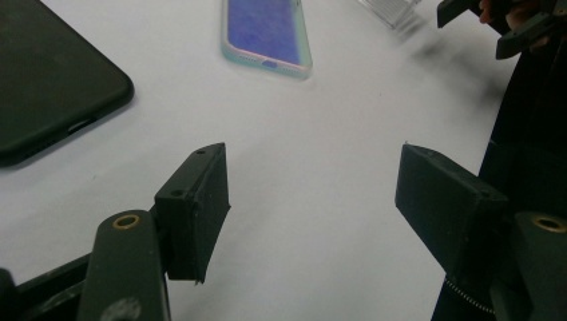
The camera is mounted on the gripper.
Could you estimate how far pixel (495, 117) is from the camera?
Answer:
33.3 cm
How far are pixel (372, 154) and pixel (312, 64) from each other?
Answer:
9.3 cm
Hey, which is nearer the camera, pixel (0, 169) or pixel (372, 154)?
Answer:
Pixel (0, 169)
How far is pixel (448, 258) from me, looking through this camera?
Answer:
7.9 cm
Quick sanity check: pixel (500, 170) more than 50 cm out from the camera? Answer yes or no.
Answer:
No
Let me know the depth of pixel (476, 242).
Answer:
7.3 cm
